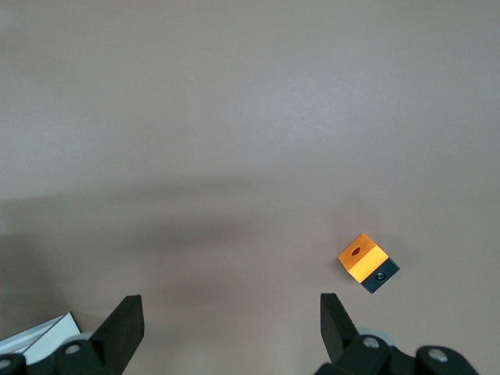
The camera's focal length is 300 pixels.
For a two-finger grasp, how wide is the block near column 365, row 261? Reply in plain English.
I'd put it at 3.5 in.

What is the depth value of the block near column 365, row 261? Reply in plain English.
21.3 in from the camera.

